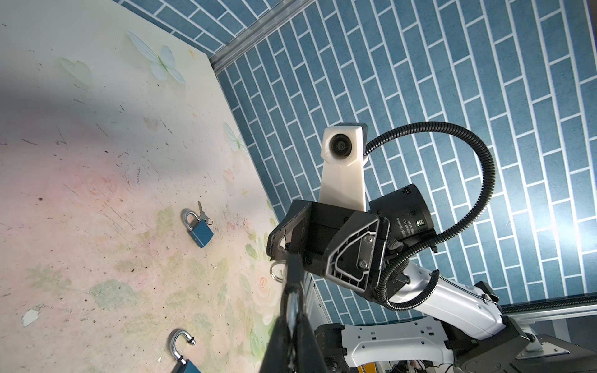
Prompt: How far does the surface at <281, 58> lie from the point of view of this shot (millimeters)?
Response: 632

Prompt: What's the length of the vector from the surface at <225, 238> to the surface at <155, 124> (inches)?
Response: 9.4

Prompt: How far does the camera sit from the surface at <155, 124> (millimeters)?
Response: 376

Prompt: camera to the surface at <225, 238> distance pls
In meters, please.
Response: 0.447

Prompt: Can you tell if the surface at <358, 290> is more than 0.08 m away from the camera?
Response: Yes

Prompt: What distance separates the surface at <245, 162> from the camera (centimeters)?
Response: 62.6

